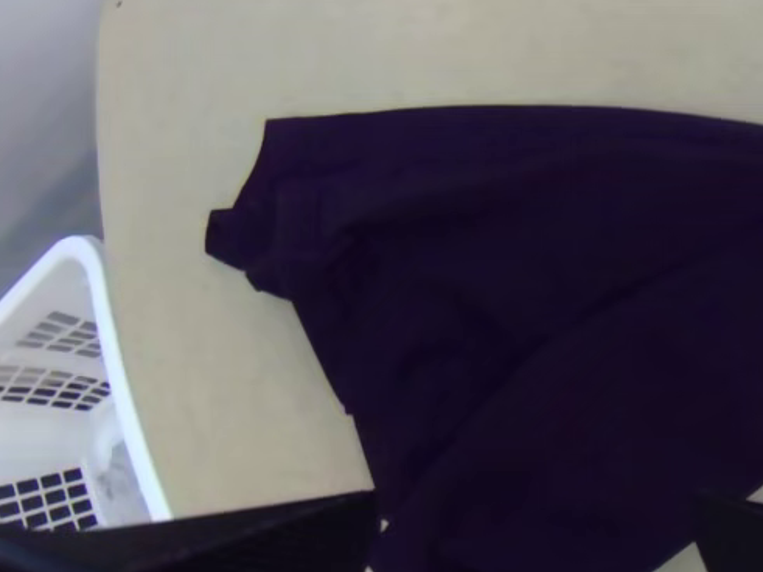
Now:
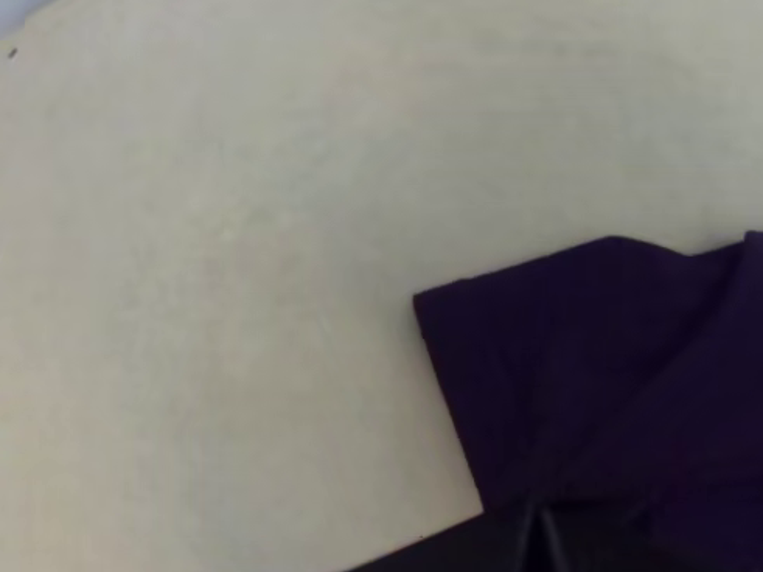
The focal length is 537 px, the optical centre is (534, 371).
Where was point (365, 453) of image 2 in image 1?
[371, 97]
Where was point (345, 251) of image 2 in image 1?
[355, 11]
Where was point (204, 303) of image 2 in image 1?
[276, 60]
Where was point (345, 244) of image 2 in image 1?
[355, 9]
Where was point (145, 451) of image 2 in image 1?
[238, 145]
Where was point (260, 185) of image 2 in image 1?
[304, 0]
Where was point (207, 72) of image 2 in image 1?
out of view
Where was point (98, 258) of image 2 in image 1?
[208, 65]
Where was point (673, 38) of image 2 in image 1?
out of view
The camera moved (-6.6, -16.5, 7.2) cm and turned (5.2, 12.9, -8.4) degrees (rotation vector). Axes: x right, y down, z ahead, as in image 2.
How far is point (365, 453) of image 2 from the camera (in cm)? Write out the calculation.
Match in image 1: (371, 97)
Lens distortion: too large to triangulate
Depth by eye ≈ 16.7 cm
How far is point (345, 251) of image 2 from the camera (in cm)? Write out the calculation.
Match in image 1: (355, 11)
Lens distortion: too large to triangulate
Depth by eye ≈ 17.1 cm
